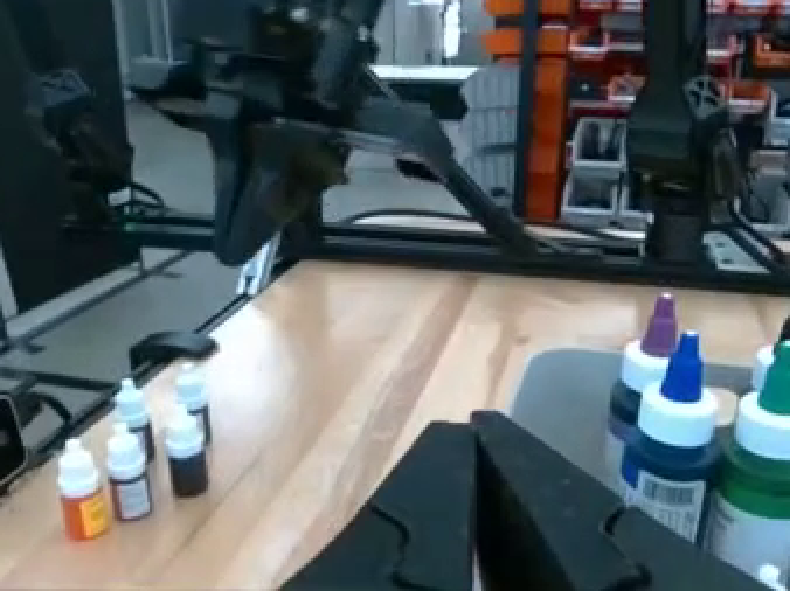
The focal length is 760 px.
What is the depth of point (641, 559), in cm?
6.4
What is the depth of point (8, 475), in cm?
39.0
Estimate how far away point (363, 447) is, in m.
0.438
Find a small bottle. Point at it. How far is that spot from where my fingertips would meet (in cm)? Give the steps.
Where the fingertips would meet: pixel (471, 439), depth ≈ 10.9 cm
Small bottle: pixel (82, 503), depth ≈ 35.3 cm
Forward = object depth - fingertip depth = 35.3 - 10.9 = 24.4 cm
Right of the fingertips ≈ -15.8 cm
Down from the fingertips ≈ 7.2 cm
Distance = sqrt(forward^2 + right^2 + down^2) = sqrt(24.4^2 + (-15.8)^2 + 7.2^2) = 29.9 cm
